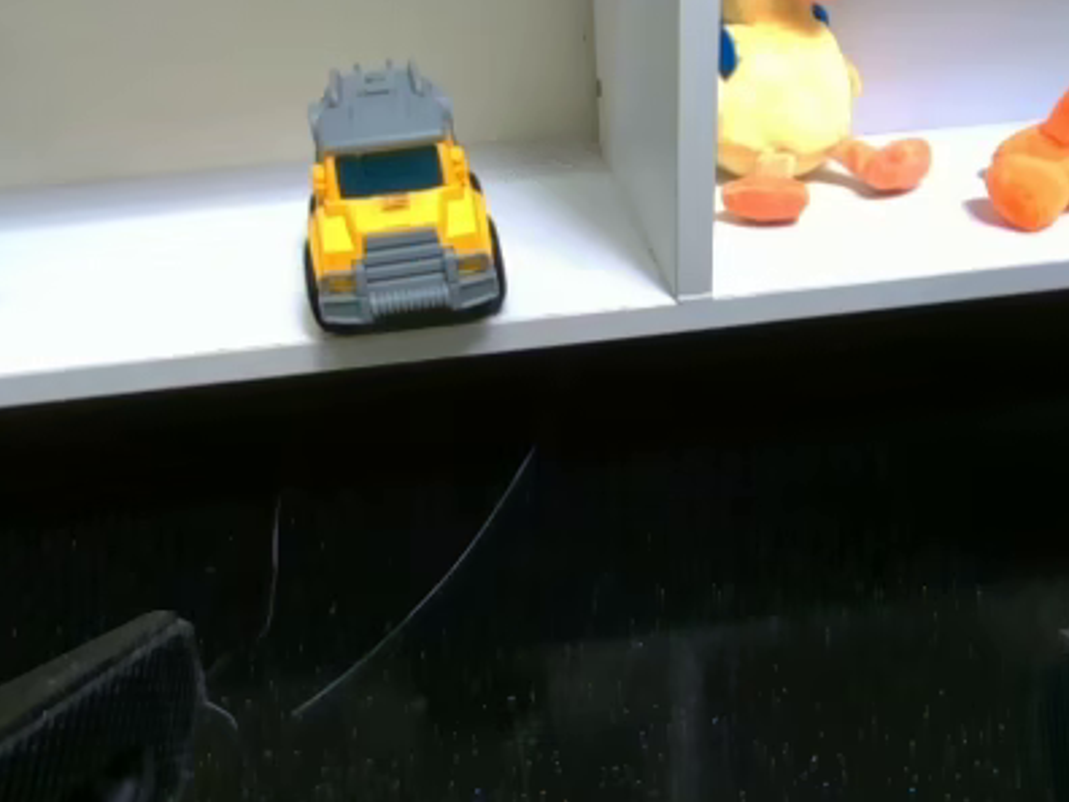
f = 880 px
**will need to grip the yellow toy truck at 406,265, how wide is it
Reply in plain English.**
In reality, the yellow toy truck at 406,265 is 0.054 m wide.

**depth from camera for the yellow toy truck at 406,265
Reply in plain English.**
The estimated depth of the yellow toy truck at 406,265 from the camera is 0.266 m.

